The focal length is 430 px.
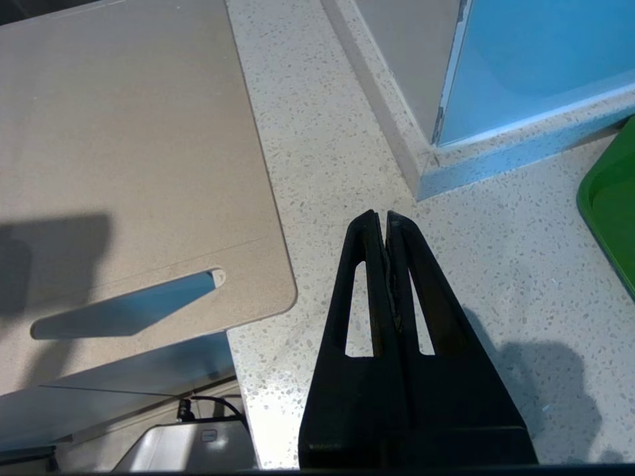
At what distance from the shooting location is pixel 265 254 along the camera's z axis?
1.080ft

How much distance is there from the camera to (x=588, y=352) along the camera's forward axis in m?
0.268

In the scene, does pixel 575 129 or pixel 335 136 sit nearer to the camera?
pixel 575 129

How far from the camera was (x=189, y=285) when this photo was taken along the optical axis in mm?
328

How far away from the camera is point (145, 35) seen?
1.445 feet

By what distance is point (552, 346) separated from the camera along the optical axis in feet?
0.895

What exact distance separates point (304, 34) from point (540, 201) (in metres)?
0.277

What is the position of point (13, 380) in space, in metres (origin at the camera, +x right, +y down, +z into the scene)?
(-0.213, 0.100, 0.308)

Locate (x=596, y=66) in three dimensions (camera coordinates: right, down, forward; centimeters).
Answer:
(18.3, -11.3, 26.8)

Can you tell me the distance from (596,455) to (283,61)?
0.402 metres

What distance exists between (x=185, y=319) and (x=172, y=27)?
1.004 ft

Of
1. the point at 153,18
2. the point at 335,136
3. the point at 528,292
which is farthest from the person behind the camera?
the point at 153,18

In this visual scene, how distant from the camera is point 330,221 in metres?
0.336

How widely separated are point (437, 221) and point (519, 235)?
6.1cm

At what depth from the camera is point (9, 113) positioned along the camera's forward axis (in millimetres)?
431

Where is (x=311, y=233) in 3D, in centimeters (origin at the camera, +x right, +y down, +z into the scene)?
(-0.5, -0.3, 33.5)

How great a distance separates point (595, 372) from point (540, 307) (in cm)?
5.1

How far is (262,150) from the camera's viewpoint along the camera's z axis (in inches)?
14.81

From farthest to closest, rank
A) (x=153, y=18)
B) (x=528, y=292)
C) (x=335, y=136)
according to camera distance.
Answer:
(x=153, y=18), (x=335, y=136), (x=528, y=292)

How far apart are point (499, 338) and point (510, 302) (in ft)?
0.089

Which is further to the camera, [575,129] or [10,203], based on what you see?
[10,203]

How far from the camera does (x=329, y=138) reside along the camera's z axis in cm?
37.0

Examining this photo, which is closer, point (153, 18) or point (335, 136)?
point (335, 136)
